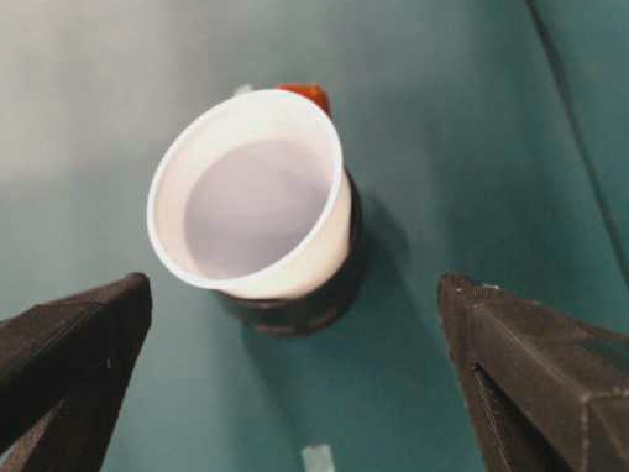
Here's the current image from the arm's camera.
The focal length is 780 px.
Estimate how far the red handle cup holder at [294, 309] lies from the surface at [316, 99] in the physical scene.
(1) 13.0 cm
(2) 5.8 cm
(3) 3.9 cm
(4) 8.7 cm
4
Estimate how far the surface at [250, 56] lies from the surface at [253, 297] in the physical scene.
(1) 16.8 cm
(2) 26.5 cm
1
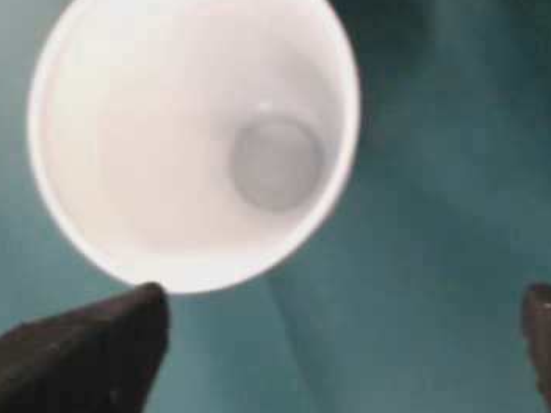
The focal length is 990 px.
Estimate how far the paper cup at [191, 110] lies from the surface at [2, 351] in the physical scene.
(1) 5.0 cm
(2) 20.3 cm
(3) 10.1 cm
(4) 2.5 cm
2
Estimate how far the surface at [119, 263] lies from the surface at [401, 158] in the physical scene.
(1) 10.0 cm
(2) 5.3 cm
1
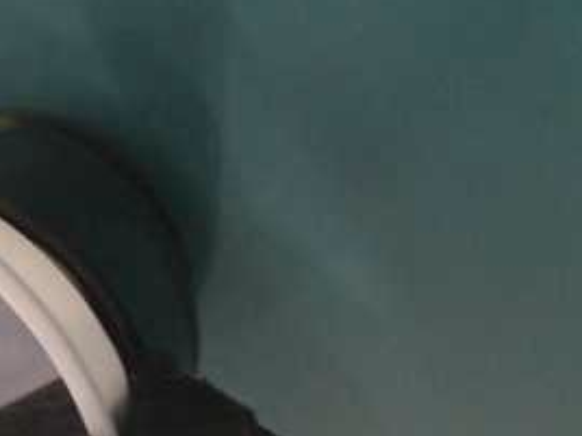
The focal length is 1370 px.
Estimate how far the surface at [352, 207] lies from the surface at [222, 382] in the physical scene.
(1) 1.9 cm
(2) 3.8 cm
2
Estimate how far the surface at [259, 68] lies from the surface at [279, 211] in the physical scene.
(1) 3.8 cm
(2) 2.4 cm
2
